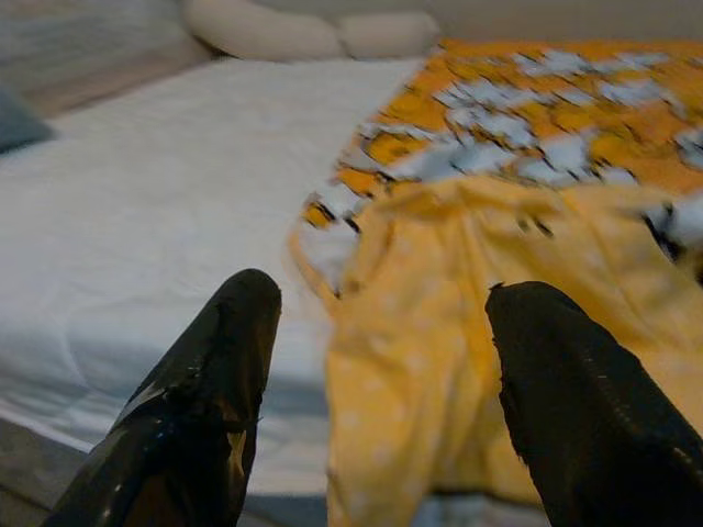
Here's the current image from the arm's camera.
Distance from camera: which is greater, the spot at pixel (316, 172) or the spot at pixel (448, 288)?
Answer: The spot at pixel (316, 172).
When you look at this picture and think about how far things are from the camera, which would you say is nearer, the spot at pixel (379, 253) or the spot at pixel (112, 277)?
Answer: The spot at pixel (379, 253).
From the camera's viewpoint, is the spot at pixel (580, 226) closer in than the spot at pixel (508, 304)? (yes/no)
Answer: No.
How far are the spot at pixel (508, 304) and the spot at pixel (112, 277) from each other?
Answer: Around 473mm.
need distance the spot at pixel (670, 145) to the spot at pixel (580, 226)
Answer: Around 422mm.
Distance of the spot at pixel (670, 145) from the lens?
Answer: Around 583mm.
